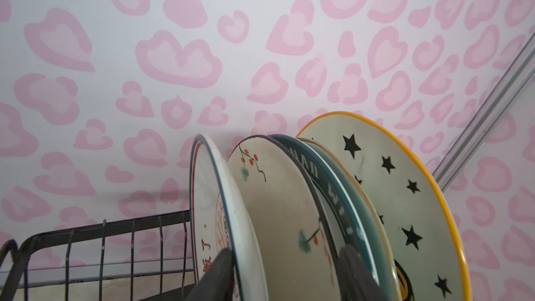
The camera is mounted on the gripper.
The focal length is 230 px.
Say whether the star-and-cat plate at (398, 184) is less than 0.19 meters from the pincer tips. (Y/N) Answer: Y
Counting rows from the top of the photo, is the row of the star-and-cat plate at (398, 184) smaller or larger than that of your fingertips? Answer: smaller
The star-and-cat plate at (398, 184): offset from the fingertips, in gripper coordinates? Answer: right by 0.090 meters, down by 0.026 meters, forward by 0.076 meters
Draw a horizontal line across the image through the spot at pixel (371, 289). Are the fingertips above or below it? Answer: above
